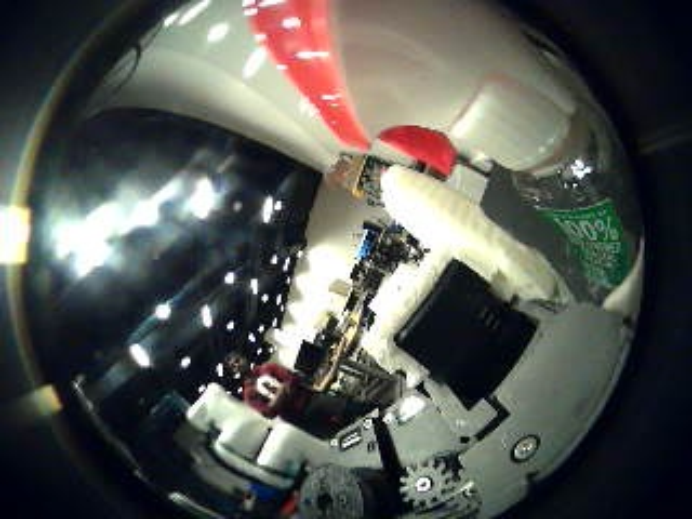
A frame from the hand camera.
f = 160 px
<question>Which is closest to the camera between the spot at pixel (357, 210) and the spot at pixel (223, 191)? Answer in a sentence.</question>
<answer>The spot at pixel (223, 191) sits closer.</answer>
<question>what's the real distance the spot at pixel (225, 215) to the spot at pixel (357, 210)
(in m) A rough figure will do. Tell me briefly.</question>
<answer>Just about 4.0 m.</answer>
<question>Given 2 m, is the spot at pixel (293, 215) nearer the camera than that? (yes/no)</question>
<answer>No</answer>
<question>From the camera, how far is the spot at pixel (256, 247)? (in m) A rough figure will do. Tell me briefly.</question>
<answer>4.3 m from the camera.</answer>
